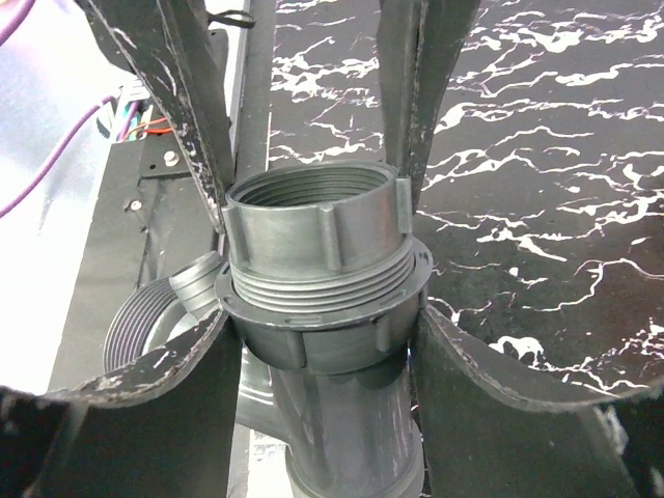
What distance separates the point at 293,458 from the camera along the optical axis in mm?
151

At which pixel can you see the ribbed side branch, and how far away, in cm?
(145, 315), 16.4 cm

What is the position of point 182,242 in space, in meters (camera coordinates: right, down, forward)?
(-0.133, -0.010, 0.351)

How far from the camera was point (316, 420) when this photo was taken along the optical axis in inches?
5.00

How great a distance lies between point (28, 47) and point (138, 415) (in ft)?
2.059

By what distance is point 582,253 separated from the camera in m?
0.301

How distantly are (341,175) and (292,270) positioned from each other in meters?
0.047

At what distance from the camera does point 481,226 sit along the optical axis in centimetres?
32.2

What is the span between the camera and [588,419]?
4.7cm

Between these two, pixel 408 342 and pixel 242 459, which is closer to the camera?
pixel 408 342

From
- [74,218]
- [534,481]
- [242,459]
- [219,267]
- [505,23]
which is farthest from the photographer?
[505,23]

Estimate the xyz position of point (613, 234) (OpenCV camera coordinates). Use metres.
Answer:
(0.210, -0.014, 0.304)

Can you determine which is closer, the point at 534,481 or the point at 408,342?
the point at 534,481

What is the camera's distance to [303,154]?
37.6cm

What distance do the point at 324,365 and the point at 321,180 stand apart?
0.206 feet

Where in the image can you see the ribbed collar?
[316,348]

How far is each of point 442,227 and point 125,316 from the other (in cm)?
24.0

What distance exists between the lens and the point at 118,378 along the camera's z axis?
0.079 metres

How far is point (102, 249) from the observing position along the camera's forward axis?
356 millimetres
